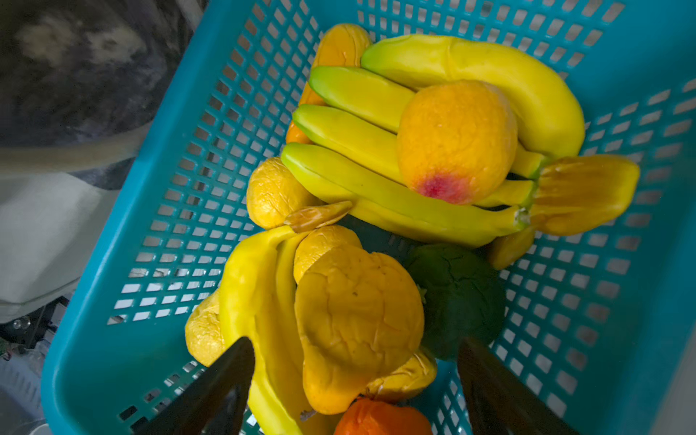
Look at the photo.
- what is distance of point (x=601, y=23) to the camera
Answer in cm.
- 13.7cm
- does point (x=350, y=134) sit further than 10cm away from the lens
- Yep
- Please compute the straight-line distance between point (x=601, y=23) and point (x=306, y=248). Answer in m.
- 0.216m
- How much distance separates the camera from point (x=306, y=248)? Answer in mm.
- 172mm
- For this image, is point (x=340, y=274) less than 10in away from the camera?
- Yep
